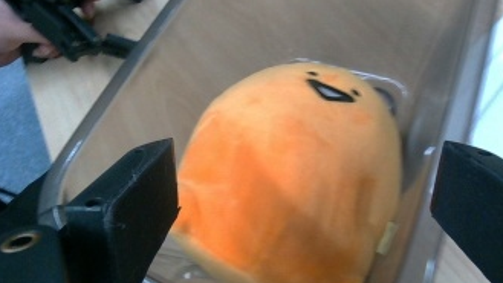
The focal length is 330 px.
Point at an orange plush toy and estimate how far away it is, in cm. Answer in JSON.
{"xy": [292, 196], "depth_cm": 14.6}
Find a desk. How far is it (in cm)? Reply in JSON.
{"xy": [63, 91], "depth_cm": 35.7}
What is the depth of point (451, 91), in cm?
14.0
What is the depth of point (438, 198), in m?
0.095
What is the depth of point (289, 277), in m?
0.142
